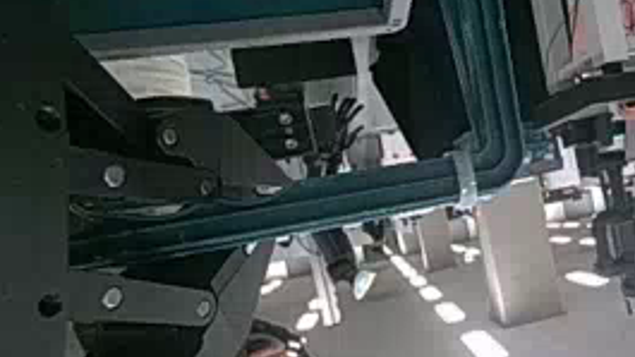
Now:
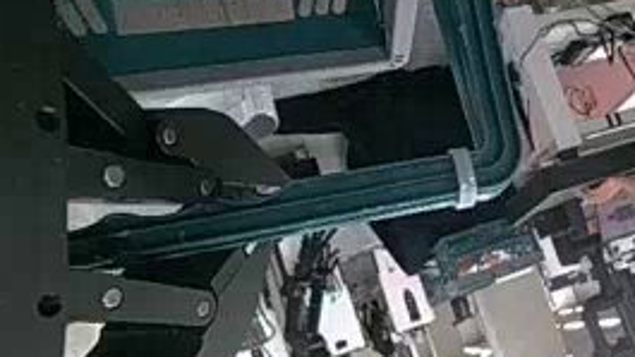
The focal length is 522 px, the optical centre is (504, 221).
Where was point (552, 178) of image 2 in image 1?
[591, 90]
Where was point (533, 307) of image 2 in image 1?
[529, 215]
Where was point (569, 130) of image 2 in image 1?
[617, 43]
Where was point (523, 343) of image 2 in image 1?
[514, 248]
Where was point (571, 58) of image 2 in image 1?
out of view
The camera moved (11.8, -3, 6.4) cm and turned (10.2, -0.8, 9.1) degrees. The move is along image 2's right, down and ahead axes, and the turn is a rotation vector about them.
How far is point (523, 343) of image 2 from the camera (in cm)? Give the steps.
Match in image 1: (514, 248)
Lens distortion: small
Corrected for the turn = (514, 248) rotated by (-10.2, 0.8, -9.1) degrees = (533, 340)
Parallax in x = 533 − 523 = 10 px
Pixels from centre = 533 − 504 = 29 px
Depth = (focal length × move right − pixels from centre × move ahead) / parallax = (522 × 11.8 − 29 × 6.4) / 10 = (6159.6 − 185.6) / 10 = 5974 / 10 = 597.4 cm
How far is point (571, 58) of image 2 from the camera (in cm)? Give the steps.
Match in image 1: out of view, so can't triangulate
Depth by eye ≈ 228.5 cm
